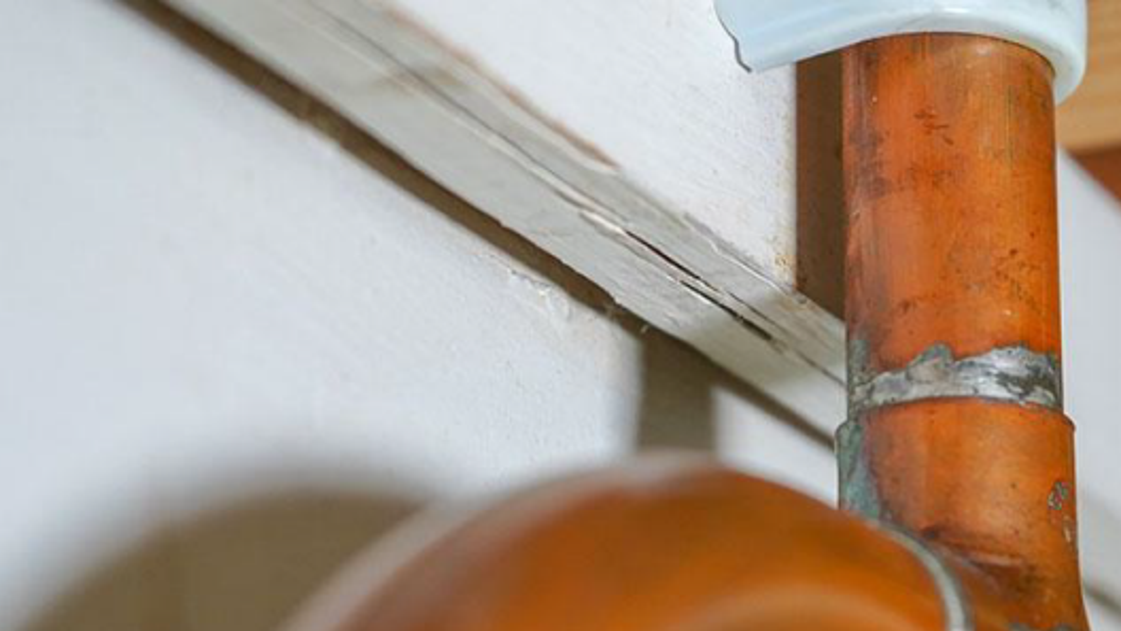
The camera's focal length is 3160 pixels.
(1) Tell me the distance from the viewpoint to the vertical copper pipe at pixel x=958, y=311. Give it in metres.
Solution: 0.313 m
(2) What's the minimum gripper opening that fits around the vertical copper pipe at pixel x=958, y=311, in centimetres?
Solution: 2.1 cm
